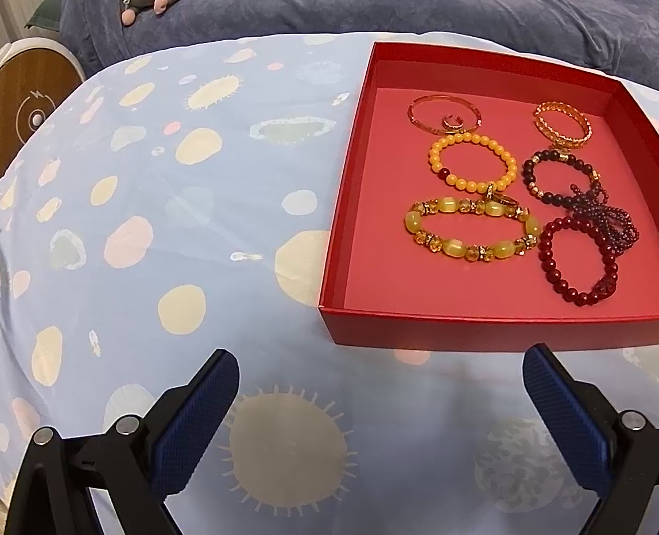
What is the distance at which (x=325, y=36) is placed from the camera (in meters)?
0.376

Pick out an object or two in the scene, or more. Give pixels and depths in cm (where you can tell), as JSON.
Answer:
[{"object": "dark red bracelet", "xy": [578, 264]}, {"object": "patterned tablecloth", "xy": [148, 229], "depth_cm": 24.2}, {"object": "yellow-green bracelet", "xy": [469, 232]}, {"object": "tangled purple strand", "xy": [607, 218]}, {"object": "orange bracelet", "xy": [472, 163]}]

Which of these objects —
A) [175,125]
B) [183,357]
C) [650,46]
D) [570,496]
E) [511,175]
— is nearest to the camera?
[570,496]

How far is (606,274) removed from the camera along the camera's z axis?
0.173 m

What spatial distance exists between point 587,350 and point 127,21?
1.253 meters

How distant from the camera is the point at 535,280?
0.601ft

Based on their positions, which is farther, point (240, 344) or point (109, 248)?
point (109, 248)

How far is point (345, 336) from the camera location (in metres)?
0.172

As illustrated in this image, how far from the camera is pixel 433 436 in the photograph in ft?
0.501

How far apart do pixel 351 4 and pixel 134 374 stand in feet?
2.687

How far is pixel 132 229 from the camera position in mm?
245

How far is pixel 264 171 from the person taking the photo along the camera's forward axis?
0.256 meters

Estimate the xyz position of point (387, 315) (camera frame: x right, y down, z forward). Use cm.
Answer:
(2.4, 2.0, 14.8)

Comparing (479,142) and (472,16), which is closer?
(479,142)

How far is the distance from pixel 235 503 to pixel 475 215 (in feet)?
0.722

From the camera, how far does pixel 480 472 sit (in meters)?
0.139

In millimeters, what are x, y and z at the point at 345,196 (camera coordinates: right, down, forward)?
(8, -37, 184)

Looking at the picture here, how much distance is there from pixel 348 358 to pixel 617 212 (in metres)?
0.211
